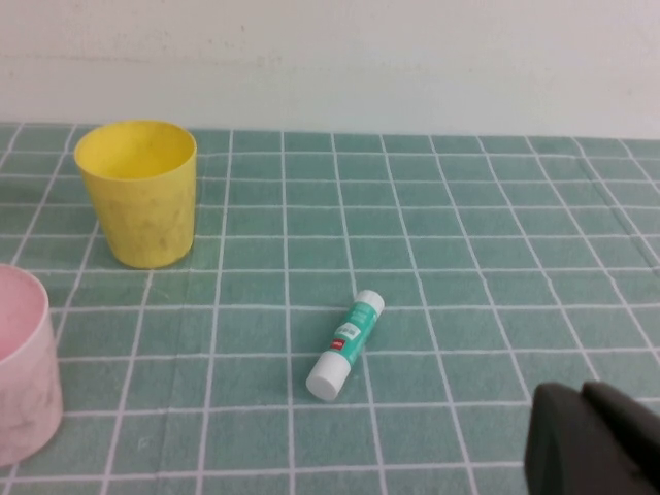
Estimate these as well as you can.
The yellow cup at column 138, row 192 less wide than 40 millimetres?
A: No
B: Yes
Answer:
A
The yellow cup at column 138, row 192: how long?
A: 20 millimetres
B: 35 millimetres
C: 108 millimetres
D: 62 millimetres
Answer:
C
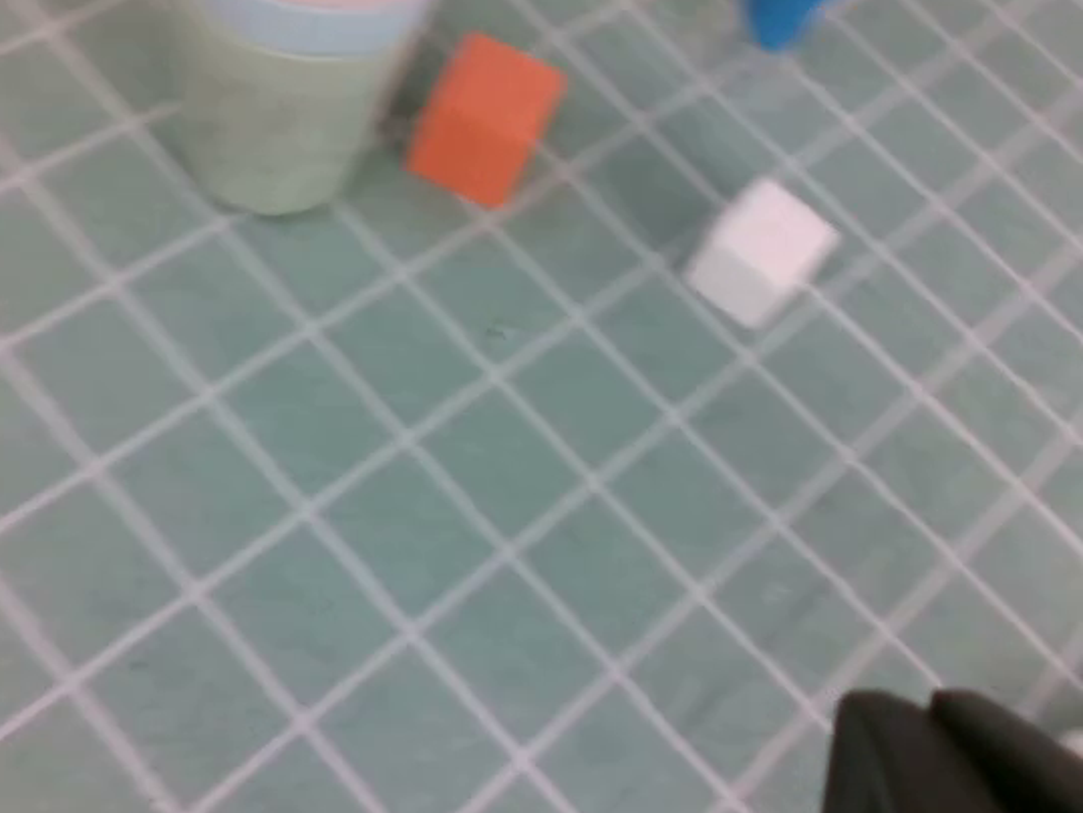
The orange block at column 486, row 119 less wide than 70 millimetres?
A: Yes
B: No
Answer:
A
